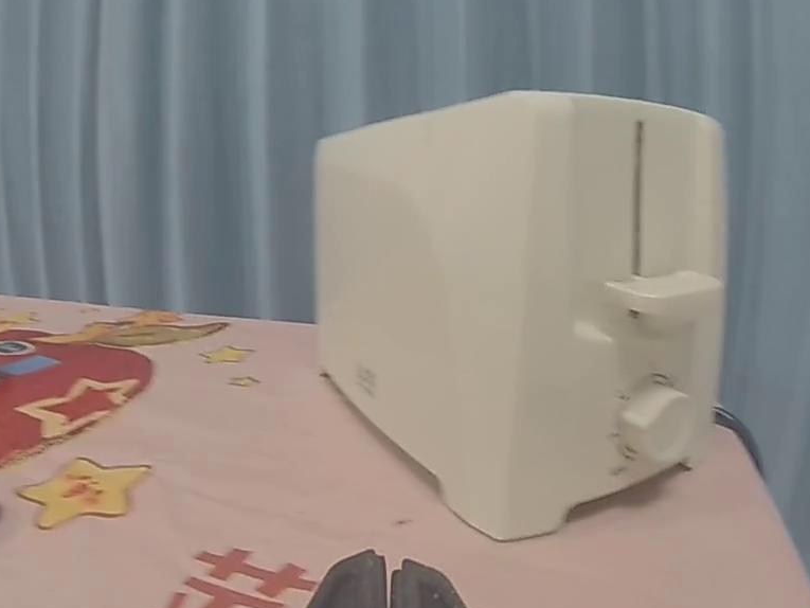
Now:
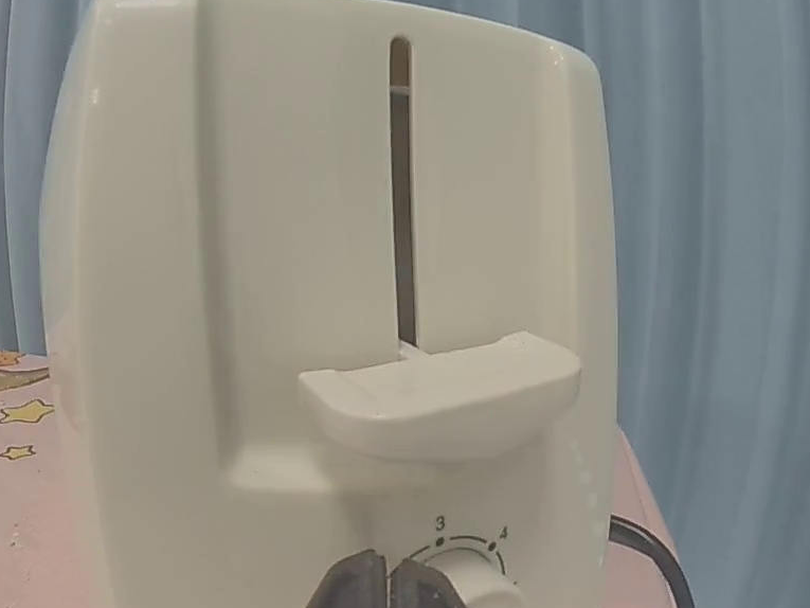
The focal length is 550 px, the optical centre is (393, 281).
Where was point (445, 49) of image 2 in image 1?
[652, 126]
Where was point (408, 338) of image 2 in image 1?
[633, 270]
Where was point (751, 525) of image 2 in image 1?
[785, 483]
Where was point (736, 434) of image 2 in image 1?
[774, 398]
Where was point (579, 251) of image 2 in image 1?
[708, 230]
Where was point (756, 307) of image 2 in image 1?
[794, 284]
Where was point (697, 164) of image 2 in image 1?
[745, 156]
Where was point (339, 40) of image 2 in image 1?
[613, 125]
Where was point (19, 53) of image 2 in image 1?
[111, 41]
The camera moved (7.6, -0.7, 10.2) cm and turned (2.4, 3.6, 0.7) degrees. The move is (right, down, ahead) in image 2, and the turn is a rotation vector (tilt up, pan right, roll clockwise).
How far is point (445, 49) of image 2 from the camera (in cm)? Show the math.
In image 1: (652, 126)
Lens distortion: too large to triangulate
Estimated depth ~ 10.2 cm
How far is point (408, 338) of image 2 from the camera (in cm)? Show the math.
In image 1: (633, 270)
Lens distortion: too large to triangulate
Estimated depth ~ 10.3 cm
